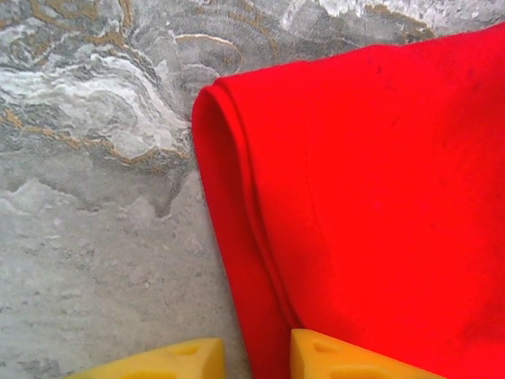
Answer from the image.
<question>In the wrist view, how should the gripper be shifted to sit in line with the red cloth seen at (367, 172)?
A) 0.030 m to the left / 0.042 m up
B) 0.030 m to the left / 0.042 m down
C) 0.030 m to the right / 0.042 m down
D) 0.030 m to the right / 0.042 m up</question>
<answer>D)</answer>
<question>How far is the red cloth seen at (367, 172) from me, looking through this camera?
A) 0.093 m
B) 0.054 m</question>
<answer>A)</answer>
